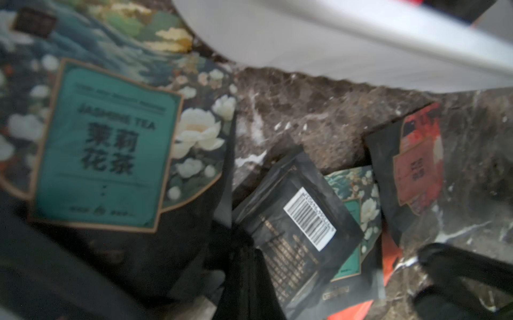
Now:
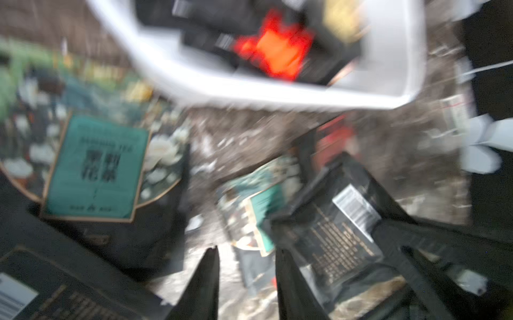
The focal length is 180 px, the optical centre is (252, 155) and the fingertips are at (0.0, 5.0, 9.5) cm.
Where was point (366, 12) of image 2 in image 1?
out of view
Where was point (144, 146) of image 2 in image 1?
[172, 122]
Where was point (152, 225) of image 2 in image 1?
[183, 238]
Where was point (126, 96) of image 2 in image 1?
[153, 42]
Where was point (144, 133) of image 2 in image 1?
[173, 101]
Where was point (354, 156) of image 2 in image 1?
[438, 164]
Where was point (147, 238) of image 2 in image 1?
[176, 256]
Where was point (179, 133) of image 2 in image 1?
[222, 105]
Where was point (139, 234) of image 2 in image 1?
[165, 249]
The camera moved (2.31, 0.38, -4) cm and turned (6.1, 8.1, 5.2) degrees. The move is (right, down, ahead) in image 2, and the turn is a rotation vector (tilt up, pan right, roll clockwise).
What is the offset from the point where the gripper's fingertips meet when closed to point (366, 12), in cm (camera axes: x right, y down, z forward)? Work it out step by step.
Same point in image 1: out of view, so can't triangulate
Depth ≈ 18.3 cm
Right of the camera ≈ 11.7 cm
Down from the camera ≈ -13.7 cm
From the fingertips = (right, down, depth) - fingertips = (11.7, -13.7, 18.3) - (0.0, 5.0, 9.5) = (11.7, -18.7, 8.8) cm
Between the fingers? no
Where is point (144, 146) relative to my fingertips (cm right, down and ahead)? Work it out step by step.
Same point in image 1: (172, 122)
Lens distortion: small
Without the rotation = (172, 122) rotated by (-6.1, -8.1, -5.2) degrees = (138, 149)
Parallax in x = 138 - 144 = -6 px, too small to triangulate
Depth ≈ 10.4 cm
Right of the camera = (x - centre x) * depth / focal length = (144 - 252) * 10.4 / 180 = -6.2 cm
Down from the camera = (y - centre y) * depth / focal length = (146 - 155) * 10.4 / 180 = -0.5 cm
From the fingertips = (right, down, depth) - fingertips = (-6.2, -0.5, 10.4) - (0.0, 5.0, 9.5) = (-6.2, -5.5, 0.9) cm
Between the fingers? no
